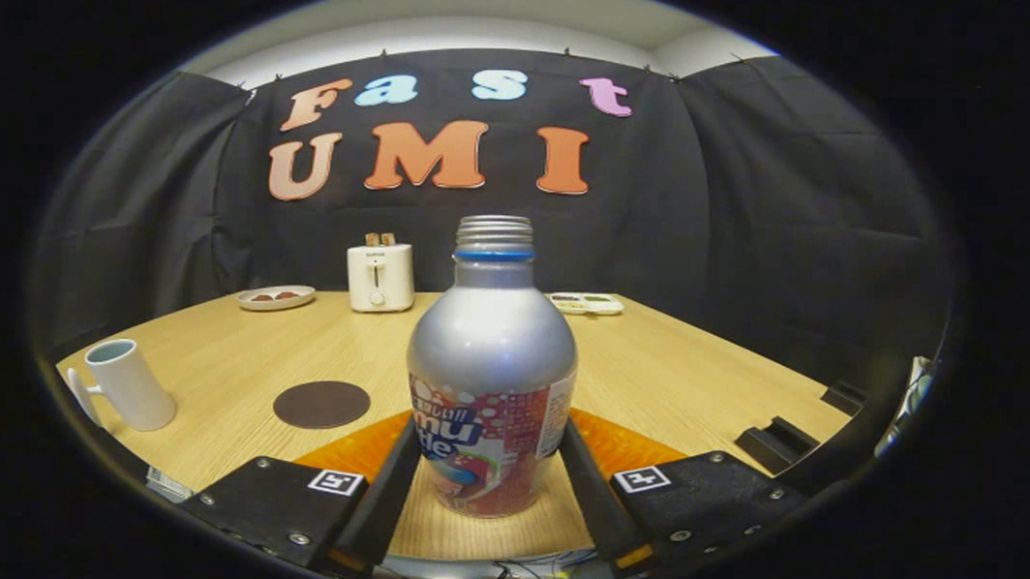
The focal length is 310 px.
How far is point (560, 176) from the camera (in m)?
0.912
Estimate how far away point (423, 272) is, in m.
0.976
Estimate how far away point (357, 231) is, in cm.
95.0
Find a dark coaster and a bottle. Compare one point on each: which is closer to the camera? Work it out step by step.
Dark coaster: at (322, 404), depth ≈ 28.3 cm
Bottle: at (491, 350), depth ≈ 10.1 cm
Compare the depths: 10.1 < 28.3
Answer: bottle
